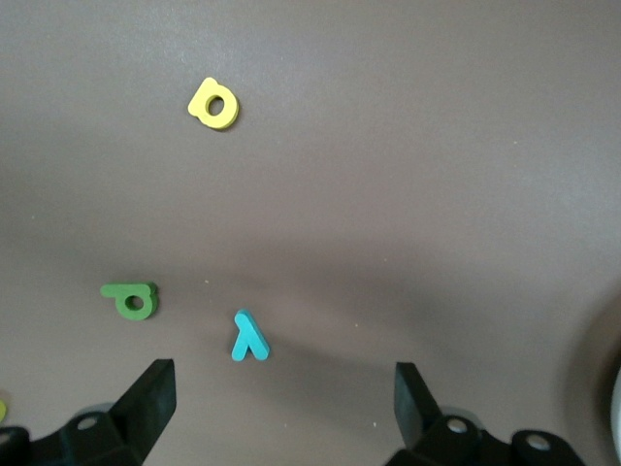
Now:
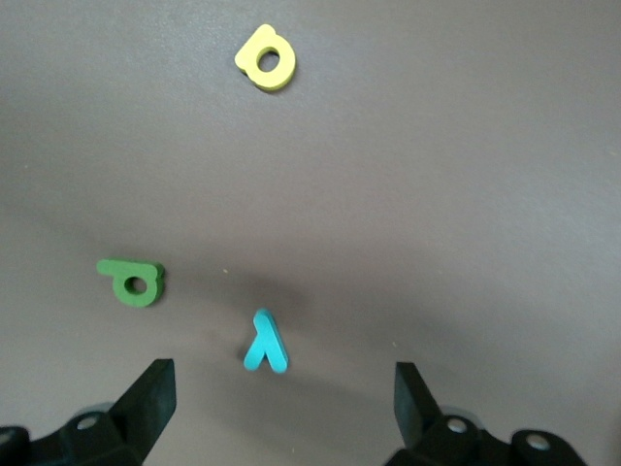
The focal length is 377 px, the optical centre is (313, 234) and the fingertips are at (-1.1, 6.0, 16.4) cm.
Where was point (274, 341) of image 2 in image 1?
[255, 335]
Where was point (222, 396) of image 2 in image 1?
[218, 386]
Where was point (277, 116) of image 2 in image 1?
[231, 149]
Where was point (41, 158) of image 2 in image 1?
[43, 208]
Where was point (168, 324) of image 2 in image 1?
[165, 331]
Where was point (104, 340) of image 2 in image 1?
[113, 351]
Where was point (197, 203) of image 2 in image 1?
[175, 228]
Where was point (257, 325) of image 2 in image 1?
[239, 324]
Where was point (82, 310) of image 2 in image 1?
[93, 328]
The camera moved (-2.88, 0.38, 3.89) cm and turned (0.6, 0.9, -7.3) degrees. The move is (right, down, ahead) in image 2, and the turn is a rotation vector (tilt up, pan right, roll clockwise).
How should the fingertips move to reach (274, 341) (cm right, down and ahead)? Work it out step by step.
Match in image 1: (255, 335)
Lens distortion: small
Without the rotation = (255, 335) rotated by (-0.6, -0.9, 7.3) degrees = (236, 331)
Parallax in x = 236 - 274 = -38 px
Pixels from centre = 236 - 313 = -77 px
Depth = (focal length * move right - pixels from centre * move ahead) / parallax = (377 * (-2.88) - (-77) * 3.89) / (-38) = (-1085.76 - (-299.53)) / (-38) = -786.23 / (-38) = 20.7 cm
Right of the camera = (x - centre x) * depth / focal length = (274 - 313) * 20.7 / 377 = -2.1 cm
Down from the camera = (y - centre y) * depth / focal length = (341 - 234) * 20.7 / 377 = 5.9 cm
From the fingertips = (right, down, depth) - fingertips = (-2.1, 5.9, 20.7) - (-1.1, 6.0, 16.4) = (-1.0, -0.1, 4.3) cm
Between the fingers? no
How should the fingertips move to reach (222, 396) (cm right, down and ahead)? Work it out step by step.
Match in image 1: (218, 386)
Lens distortion: small
Without the rotation = (218, 386) rotated by (-0.6, -0.9, 7.3) degrees = (192, 377)
Parallax in x = 192 - 222 = -30 px
Pixels from centre = 192 - 313 = -121 px
Depth = (focal length * move right - pixels from centre * move ahead) / parallax = (377 * (-2.88) - (-121) * 3.89) / (-30) = (-1085.76 - (-470.69)) / (-30) = -615.07 / (-30) = 20.5 cm
Right of the camera = (x - centre x) * depth / focal length = (222 - 313) * 20.5 / 377 = -4.9 cm
Down from the camera = (y - centre y) * depth / focal length = (396 - 234) * 20.5 / 377 = 8.8 cm
From the fingertips = (right, down, depth) - fingertips = (-4.9, 8.8, 20.5) - (-1.1, 6.0, 16.4) = (-3.8, 2.8, 4.1) cm
Between the fingers? no
